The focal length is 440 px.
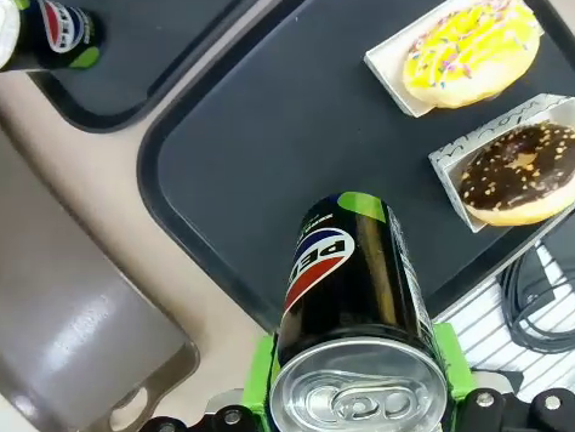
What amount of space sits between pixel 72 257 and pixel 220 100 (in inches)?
7.99

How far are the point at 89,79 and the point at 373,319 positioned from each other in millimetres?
322

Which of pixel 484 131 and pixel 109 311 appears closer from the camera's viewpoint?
pixel 484 131

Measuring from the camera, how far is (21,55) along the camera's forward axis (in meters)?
0.227

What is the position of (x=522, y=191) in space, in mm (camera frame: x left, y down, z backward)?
(-137, -16, -231)

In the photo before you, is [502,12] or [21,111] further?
[21,111]

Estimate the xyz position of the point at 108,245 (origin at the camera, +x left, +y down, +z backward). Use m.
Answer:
(0.161, 0.025, -0.372)

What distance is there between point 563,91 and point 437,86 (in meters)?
0.151

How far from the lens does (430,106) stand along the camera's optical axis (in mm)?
256

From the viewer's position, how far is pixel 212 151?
33.7cm

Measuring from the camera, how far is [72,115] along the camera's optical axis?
13.17 inches

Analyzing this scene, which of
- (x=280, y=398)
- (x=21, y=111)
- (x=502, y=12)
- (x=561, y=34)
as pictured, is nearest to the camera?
(x=280, y=398)

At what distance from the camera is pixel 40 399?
1.464 feet

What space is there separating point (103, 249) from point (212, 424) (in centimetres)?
31.3

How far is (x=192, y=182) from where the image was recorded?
1.133ft

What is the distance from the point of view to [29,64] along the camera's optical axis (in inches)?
9.71

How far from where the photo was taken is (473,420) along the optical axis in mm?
83
